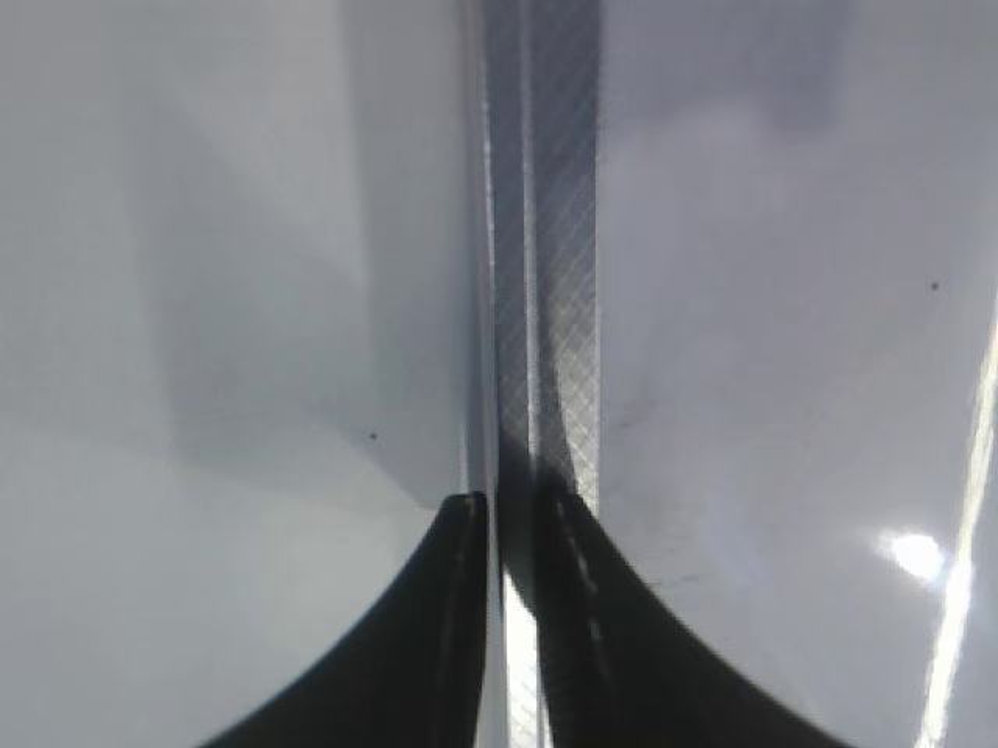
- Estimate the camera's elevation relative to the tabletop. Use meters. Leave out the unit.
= 0.120
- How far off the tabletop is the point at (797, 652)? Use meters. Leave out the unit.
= 0.000
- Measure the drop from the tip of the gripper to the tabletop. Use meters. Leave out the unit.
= 0.018
